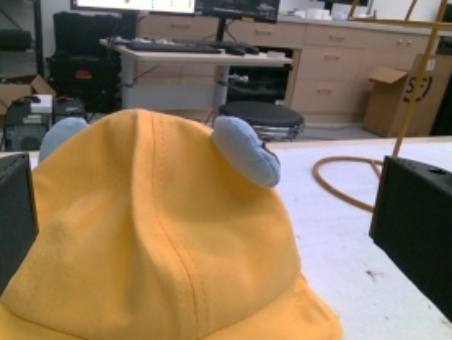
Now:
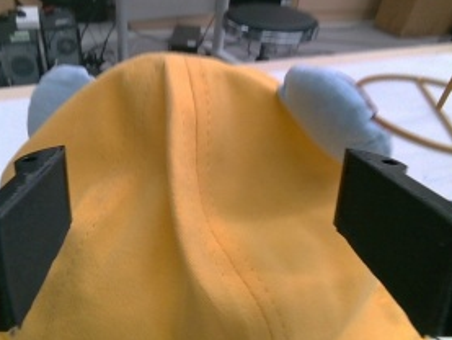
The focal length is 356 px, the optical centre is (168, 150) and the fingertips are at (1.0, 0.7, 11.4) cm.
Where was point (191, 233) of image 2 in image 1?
[143, 219]
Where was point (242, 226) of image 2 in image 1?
[182, 224]
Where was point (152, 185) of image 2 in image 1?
[122, 196]
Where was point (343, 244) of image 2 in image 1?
[257, 244]
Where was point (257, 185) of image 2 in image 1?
[196, 198]
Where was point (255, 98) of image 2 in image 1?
[196, 139]
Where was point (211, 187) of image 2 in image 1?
[162, 195]
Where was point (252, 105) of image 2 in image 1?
[194, 143]
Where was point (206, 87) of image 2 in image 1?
[162, 129]
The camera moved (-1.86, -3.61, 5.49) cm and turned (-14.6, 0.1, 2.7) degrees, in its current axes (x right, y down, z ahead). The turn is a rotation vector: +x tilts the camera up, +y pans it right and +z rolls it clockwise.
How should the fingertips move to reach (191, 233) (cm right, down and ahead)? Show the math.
Same point in image 1: (143, 219)
Lens distortion: small
Without the rotation = (143, 219) rotated by (14.6, -0.1, -2.7) degrees = (144, 129)
Shift in y = 129 − 233 = -104 px
Pixels from centre = 129 − 150 = -21 px
Depth = (focal length × move down − pixels from centre × move ahead) ÷ shift = (356 × (-3.61) − (-21) × 5.49) ÷ (-104) = (-1285.16 − (-115.29)) ÷ (-104) = -1169.87 ÷ (-104) = 11.2 cm
Right of the camera = (x − centre x) × depth ÷ focal length = (191 − 168) × 11.2 ÷ 356 = 0.7 cm
Down from the camera = (y − centre y) × depth ÷ focal length = (233 − 150) × 11.2 ÷ 356 = 2.6 cm
Offset = (right, down, depth) − fingertips = (0.7, 2.6, 11.2) − (1.0, 0.7, 11.4) = (-0.3, 1.9, -0.2) cm
Would the fingertips close on that exact spot? maybe
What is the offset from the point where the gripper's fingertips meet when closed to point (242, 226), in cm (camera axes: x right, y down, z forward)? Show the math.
Same point in image 1: (182, 224)
Lens distortion: small
Without the rotation = (182, 224) rotated by (14.6, -0.1, -2.7) degrees = (182, 132)
Shift in y = 132 − 226 = -94 px
Pixels from centre = 132 − 150 = -18 px
Depth = (focal length × move down − pixels from centre × move ahead) ÷ shift = (356 × (-3.61) − (-18) × 5.49) ÷ (-94) = (-1285.16 − (-98.82)) ÷ (-94) = -1186.34 ÷ (-94) = 12.6 cm
Right of the camera = (x − centre x) × depth ÷ focal length = (242 − 168) × 12.6 ÷ 356 = 2.6 cm
Down from the camera = (y − centre y) × depth ÷ focal length = (226 − 150) × 12.6 ÷ 356 = 2.7 cm
Offset = (right, down, depth) − fingertips = (2.6, 2.7, 12.6) − (1.0, 0.7, 11.4) = (1.6, 2.0, 1.2) cm
Would the fingertips close on that exact spot? no
